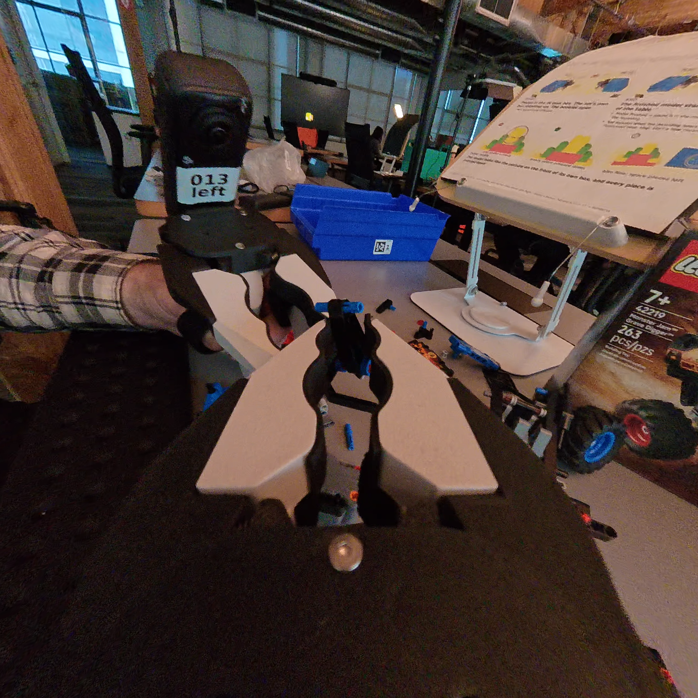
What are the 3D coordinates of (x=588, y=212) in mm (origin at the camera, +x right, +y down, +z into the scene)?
(234, -133, 285)

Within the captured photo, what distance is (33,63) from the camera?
3.69 m

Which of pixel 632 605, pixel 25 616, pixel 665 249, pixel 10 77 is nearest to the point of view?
pixel 25 616

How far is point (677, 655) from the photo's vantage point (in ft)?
0.53

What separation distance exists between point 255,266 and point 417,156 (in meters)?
1.11

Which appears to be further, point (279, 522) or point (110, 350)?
point (110, 350)

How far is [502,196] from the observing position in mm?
349

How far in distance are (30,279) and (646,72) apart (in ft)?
2.21

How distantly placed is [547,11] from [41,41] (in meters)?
7.79

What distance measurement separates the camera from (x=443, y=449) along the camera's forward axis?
0.07m

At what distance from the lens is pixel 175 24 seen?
3.17 m

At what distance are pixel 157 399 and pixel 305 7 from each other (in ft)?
23.77

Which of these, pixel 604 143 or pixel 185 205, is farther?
pixel 604 143

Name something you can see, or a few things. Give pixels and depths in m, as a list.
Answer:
- white sheet stand (510, 321): 0.458 m

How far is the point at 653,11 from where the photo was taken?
459.6 centimetres

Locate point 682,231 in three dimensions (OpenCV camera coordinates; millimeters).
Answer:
(224, -79, 196)

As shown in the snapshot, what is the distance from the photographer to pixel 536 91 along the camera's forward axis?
1.363ft

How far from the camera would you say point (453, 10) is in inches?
33.27
